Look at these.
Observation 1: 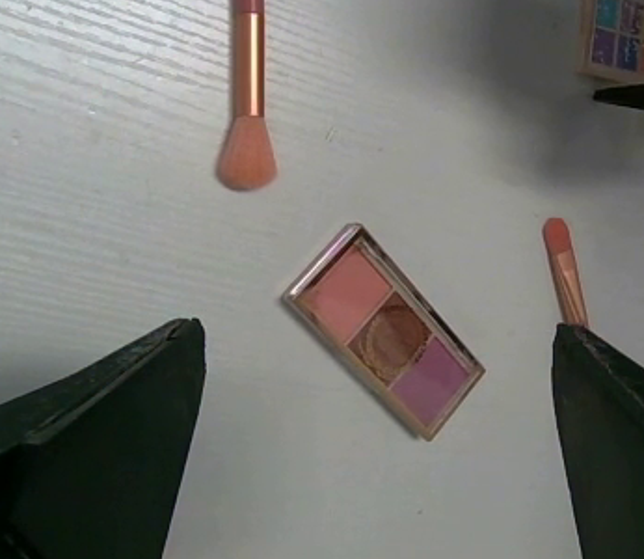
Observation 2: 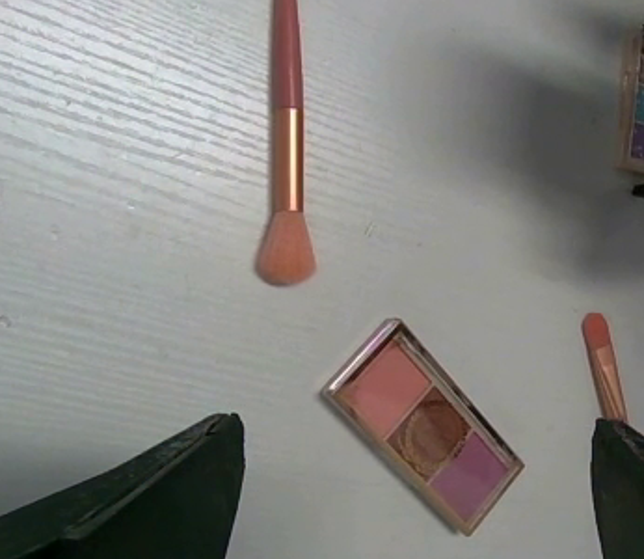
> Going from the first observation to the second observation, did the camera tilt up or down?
up
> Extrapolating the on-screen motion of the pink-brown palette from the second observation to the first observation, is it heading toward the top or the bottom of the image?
the top
